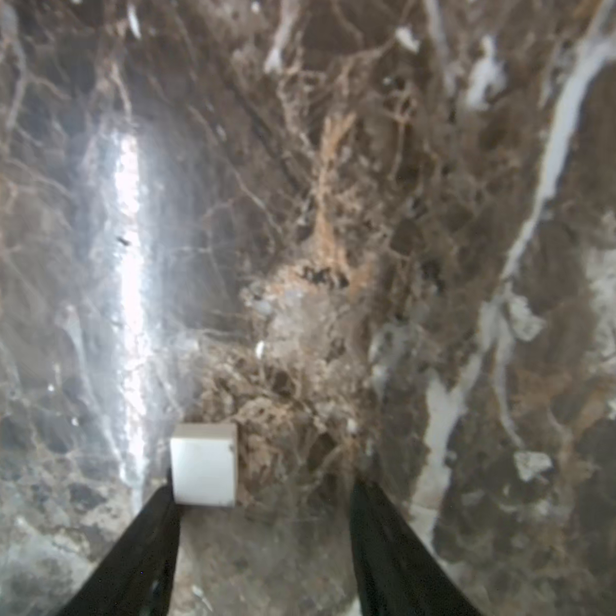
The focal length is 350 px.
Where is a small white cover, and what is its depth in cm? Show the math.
Pixel: (203, 463)
Edges: (203, 423), (203, 506)
Apparent size = 506 - 423 = 83 px
Real size ≈ 2.3 cm
Distance = focal length · real size / apparent size = 350 · 2.3 / 83 = 9.7 cm
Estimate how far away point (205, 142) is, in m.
0.079
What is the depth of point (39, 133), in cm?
7.9
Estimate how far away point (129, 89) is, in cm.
7.7
